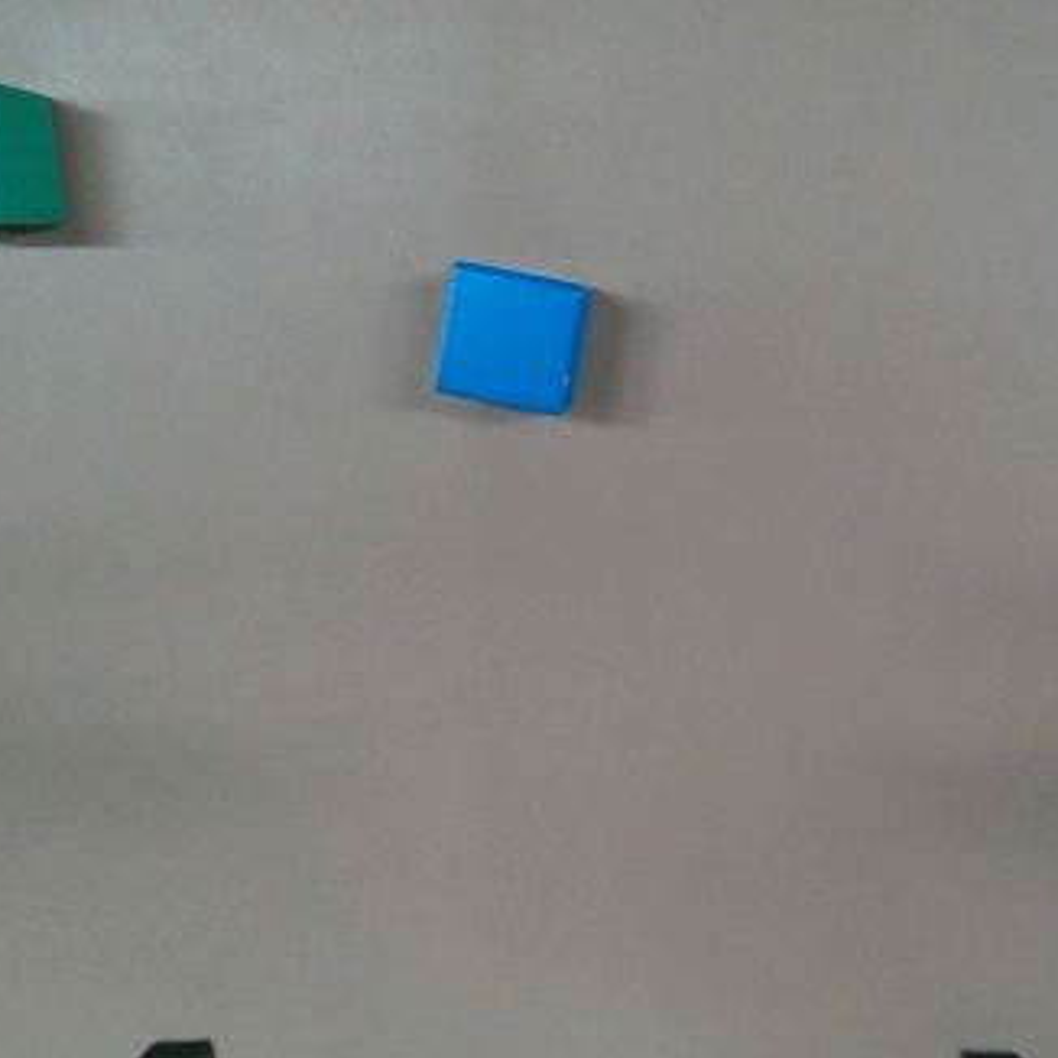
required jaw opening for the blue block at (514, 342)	5.1 cm.
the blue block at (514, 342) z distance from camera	46.9 cm.
